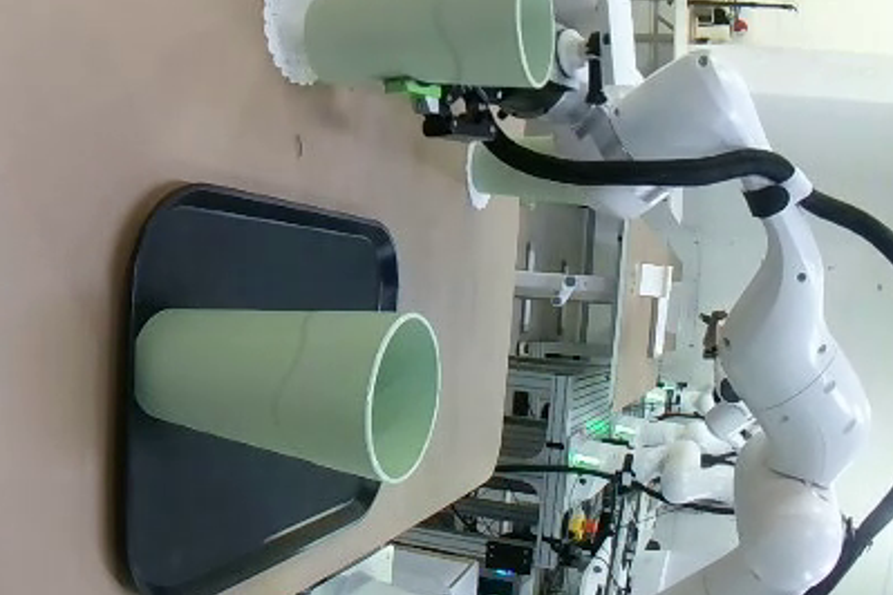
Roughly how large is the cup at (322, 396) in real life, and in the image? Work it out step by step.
True size ≈ 17.0 cm
Edge pixels: (134, 393), (436, 398)
Size in pixels = √((436 - 134)² + (398 - 393)²) = 302 px
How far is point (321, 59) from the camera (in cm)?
55.3
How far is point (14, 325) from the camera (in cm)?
35.8
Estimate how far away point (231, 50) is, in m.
0.491
